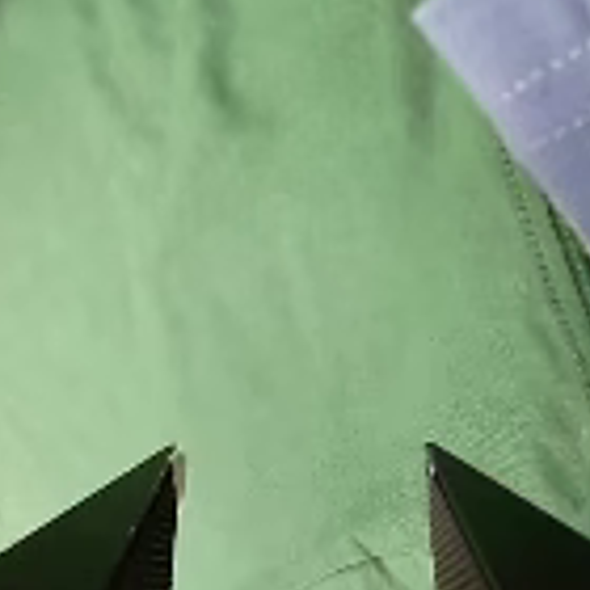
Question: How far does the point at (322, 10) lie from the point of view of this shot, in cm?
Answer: 24.1

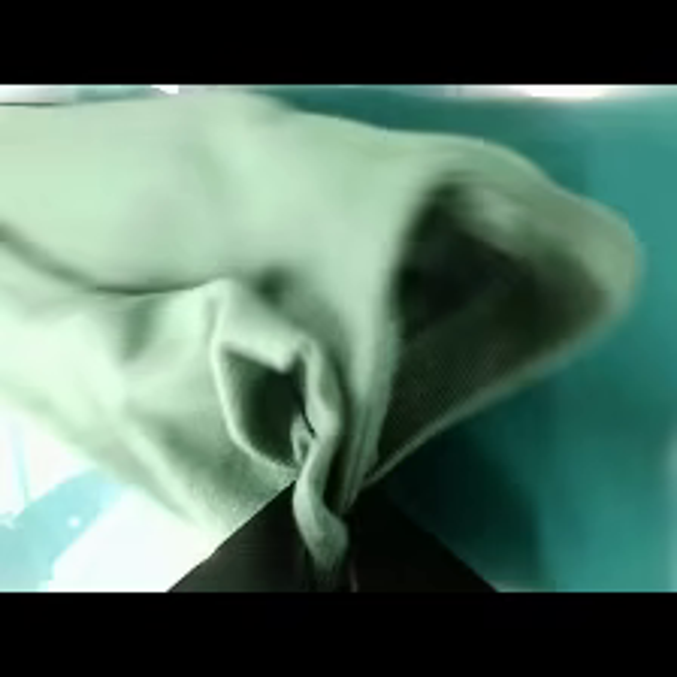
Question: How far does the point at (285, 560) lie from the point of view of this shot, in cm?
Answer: 11.8

